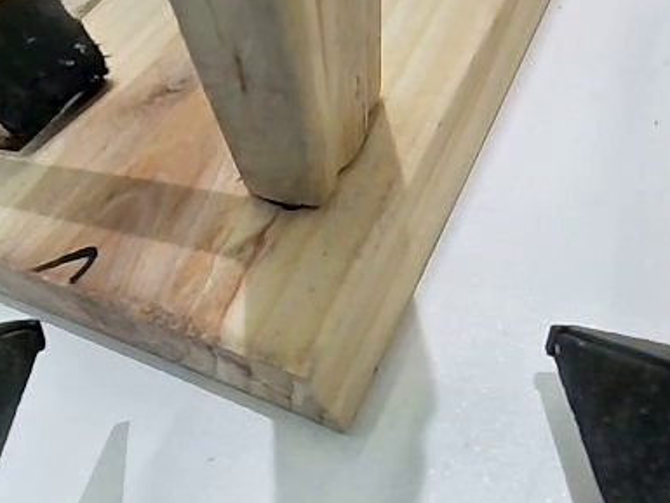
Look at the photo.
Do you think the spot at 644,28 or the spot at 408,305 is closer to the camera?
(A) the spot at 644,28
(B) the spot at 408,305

(B)

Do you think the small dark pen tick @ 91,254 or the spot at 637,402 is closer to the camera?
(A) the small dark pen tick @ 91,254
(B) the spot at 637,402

(B)

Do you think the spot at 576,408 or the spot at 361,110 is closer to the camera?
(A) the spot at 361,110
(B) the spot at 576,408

(B)

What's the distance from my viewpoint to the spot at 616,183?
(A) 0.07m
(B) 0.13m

(B)

